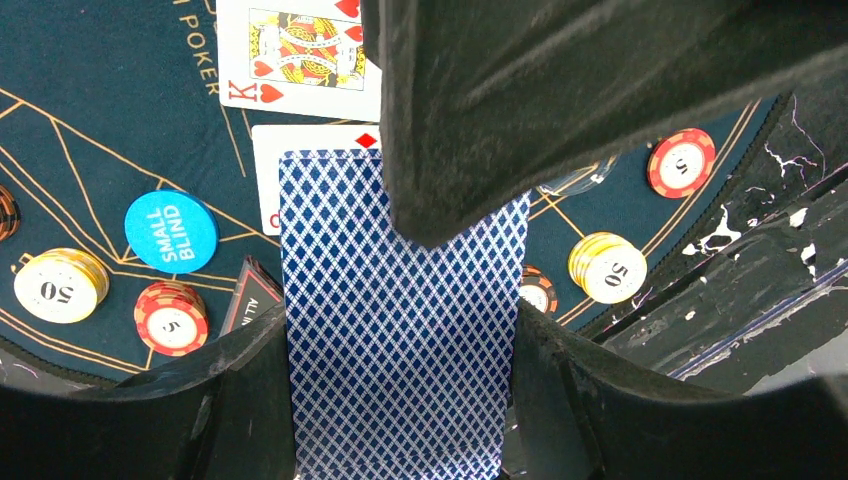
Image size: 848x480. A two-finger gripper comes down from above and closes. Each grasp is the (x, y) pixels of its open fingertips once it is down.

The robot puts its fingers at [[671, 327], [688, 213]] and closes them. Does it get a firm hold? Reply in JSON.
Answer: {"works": false, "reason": "misses"}

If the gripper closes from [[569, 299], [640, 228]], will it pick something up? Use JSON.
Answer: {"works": true}

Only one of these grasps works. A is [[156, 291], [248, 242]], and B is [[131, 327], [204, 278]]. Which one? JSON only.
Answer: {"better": "B", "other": "finger_hits_object"}

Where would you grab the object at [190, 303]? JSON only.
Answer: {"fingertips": [[124, 279], [223, 336]]}

